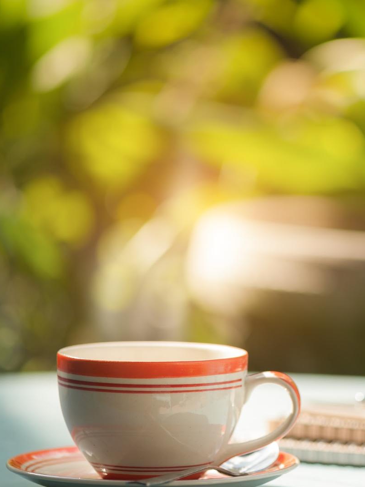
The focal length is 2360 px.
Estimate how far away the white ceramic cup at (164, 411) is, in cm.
113.8
